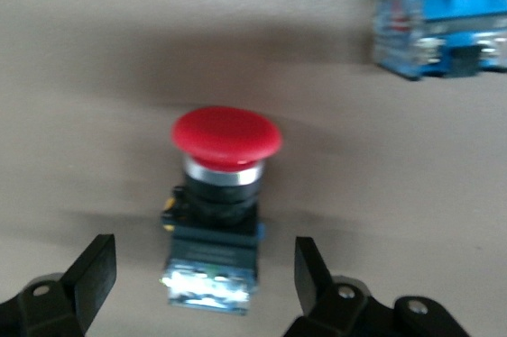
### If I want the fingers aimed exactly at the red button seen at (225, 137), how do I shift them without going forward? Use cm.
0.9 right / 5.9 up

